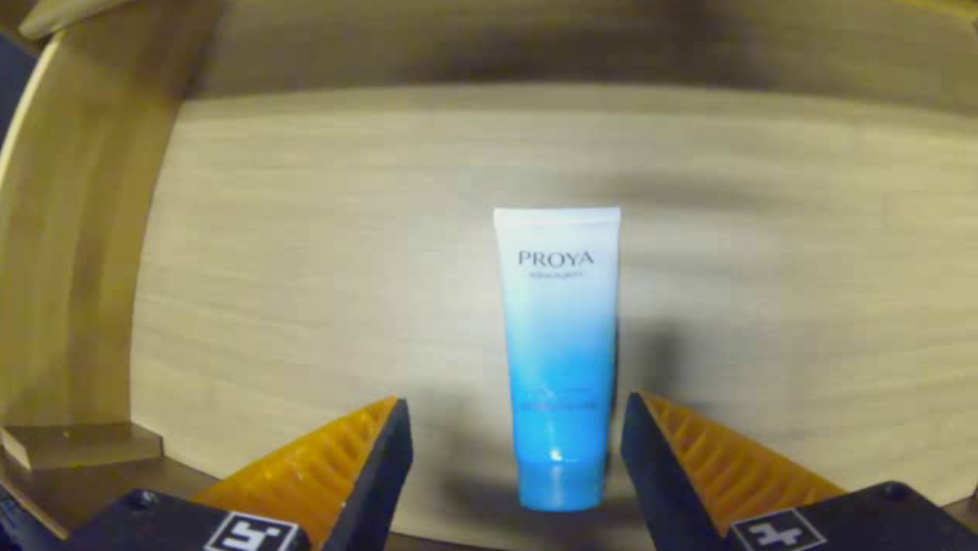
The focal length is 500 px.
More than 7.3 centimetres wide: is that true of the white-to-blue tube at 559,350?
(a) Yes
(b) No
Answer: (b) No
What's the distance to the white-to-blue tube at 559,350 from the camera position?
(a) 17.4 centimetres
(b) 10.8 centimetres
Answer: (a) 17.4 centimetres
